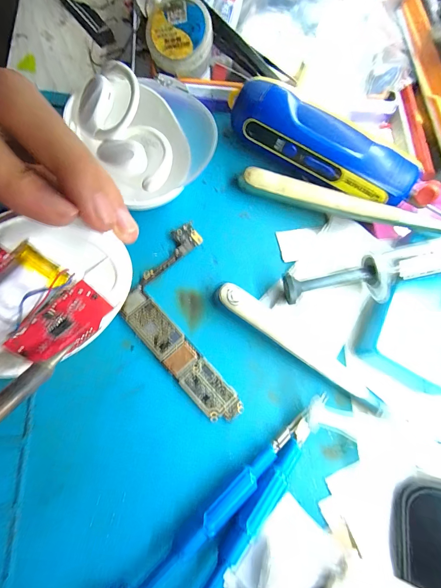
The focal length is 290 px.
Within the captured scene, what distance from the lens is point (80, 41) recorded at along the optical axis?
211 mm

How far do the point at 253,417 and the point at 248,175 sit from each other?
14.2 cm

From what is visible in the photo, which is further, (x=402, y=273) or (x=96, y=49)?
(x=96, y=49)

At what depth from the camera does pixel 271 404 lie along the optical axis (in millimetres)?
152

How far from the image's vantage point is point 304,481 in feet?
0.474

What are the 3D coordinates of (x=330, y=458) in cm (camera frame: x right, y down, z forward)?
(5.7, 8.6, 15.0)

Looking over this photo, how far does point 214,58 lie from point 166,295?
17.2 cm

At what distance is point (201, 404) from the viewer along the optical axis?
14.5 cm

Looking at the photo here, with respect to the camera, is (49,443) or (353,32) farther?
(353,32)

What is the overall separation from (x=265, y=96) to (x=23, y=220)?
5.76 inches

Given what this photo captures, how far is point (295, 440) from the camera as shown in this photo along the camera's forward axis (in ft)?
0.468

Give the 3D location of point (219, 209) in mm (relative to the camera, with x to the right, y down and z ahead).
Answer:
(-1, -53, 186)

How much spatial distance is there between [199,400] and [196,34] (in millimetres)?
216

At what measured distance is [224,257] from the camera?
17.7 centimetres

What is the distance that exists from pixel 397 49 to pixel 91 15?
22.3 centimetres

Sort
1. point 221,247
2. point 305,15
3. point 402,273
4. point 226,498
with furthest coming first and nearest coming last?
point 305,15 > point 221,247 > point 402,273 > point 226,498

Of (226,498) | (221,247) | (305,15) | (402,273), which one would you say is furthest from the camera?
(305,15)

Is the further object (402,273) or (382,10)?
(382,10)

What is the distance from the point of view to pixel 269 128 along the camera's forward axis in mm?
175

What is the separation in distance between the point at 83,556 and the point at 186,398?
0.265 ft

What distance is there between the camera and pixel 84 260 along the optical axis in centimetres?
12.7

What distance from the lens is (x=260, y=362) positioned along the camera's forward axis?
0.160 m

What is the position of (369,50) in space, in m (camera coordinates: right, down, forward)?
(0.107, -0.174, 0.220)
